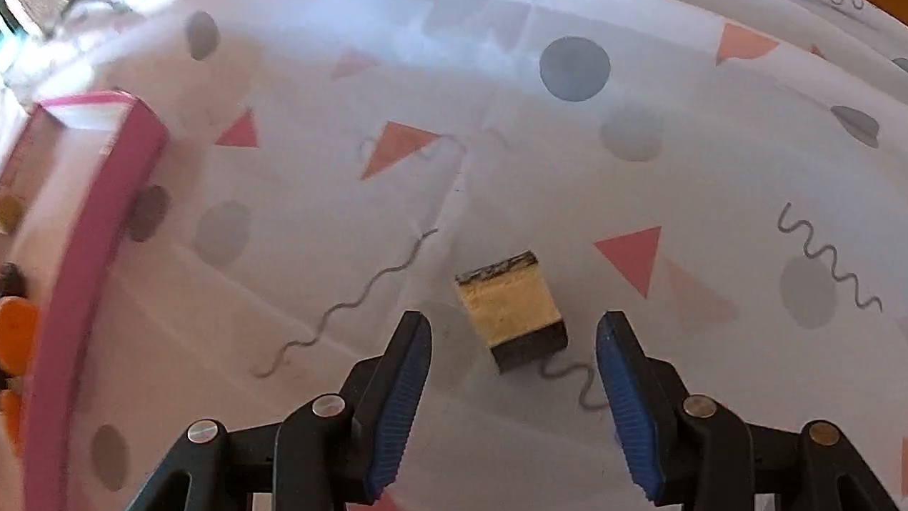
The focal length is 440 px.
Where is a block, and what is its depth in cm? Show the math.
Pixel: (512, 311)
Edge pixels: (492, 264), (535, 362)
Apparent size = √((535 − 492)² + (362 − 264)²) = 107 px
Real size ≈ 3.1 cm
Depth = focal length × real size / apparent size = 440 × 3.1 / 107 = 12.7 cm
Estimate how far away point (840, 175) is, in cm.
15.6
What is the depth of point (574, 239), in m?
0.159
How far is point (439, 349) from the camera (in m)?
0.141
